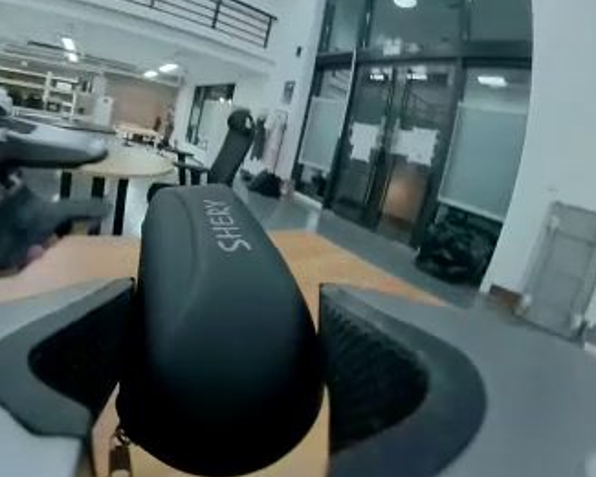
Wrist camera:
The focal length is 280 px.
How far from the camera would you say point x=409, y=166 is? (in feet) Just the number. 11.3
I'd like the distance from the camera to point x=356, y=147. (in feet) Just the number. 13.0
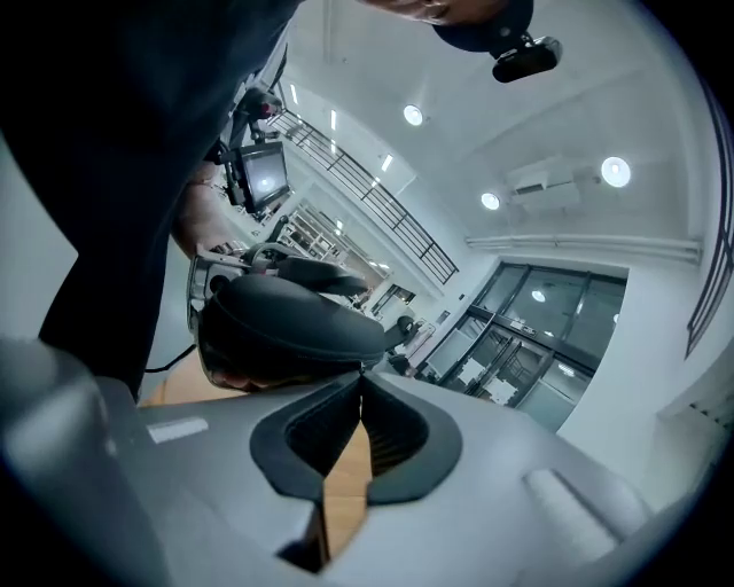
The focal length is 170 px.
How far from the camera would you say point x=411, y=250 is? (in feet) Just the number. 15.4
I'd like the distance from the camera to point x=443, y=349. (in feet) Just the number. 13.5
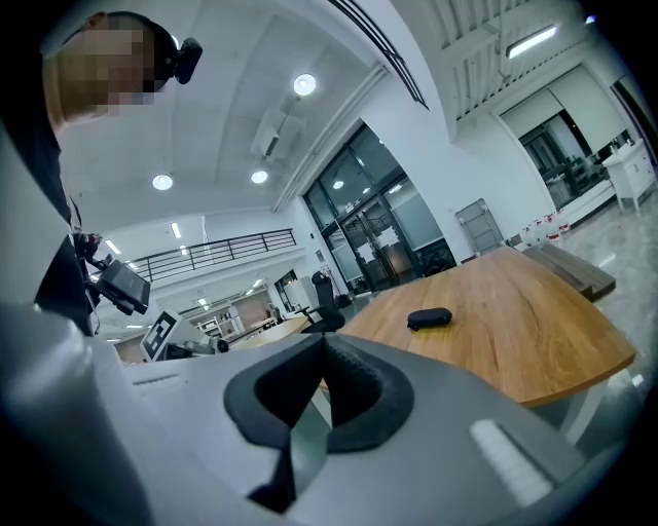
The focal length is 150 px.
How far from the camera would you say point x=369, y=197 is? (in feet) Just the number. 12.5
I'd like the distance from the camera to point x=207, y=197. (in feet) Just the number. 14.0
